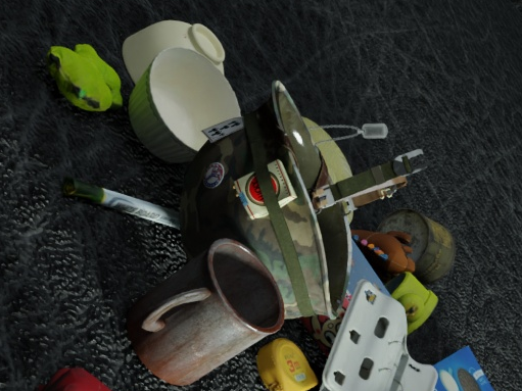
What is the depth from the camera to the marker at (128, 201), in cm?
86.4
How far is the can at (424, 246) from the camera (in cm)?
128.4
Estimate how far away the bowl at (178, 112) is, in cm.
95.3
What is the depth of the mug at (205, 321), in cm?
78.2
